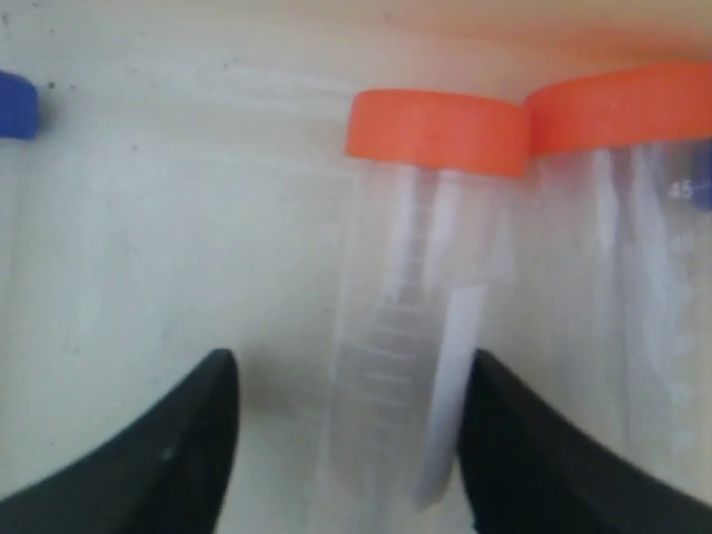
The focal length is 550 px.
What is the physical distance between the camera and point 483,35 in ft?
0.37

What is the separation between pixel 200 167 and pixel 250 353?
0.145ft

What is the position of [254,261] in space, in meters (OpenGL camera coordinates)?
(-0.023, -0.004, -0.124)

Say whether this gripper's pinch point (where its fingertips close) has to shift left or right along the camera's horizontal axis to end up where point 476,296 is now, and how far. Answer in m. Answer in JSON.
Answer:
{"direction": "right", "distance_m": 0.027}

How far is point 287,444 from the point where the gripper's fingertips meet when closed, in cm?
2.2

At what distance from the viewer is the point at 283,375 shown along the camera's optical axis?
0.13 m

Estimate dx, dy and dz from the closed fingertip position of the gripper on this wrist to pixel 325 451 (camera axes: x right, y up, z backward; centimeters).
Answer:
(-0.6, -1.7, -0.9)

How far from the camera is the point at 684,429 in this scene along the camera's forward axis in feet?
0.39

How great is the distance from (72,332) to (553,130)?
0.12m

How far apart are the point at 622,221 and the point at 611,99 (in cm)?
2.9

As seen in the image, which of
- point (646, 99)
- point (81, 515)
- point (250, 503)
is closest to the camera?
point (81, 515)

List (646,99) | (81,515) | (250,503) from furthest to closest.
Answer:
1. (250,503)
2. (646,99)
3. (81,515)

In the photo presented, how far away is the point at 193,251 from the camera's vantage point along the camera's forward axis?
126 mm

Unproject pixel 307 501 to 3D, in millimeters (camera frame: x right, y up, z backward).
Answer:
(-11, -61, -131)

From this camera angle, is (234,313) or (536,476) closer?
(536,476)

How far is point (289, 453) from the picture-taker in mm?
129

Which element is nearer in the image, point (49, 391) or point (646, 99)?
point (646, 99)

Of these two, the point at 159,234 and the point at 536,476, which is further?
the point at 159,234

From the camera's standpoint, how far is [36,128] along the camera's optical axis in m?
0.12

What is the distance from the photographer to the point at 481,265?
119 mm

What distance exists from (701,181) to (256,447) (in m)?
0.11

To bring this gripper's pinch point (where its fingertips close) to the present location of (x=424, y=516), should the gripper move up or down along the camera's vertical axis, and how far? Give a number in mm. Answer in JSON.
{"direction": "down", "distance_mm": 31}

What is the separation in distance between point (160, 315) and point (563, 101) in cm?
9.8

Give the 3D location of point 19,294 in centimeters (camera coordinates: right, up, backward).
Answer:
(-7.8, -1.2, -12.9)

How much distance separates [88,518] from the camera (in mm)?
60

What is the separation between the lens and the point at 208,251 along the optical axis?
0.13 m

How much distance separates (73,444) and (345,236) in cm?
8.3
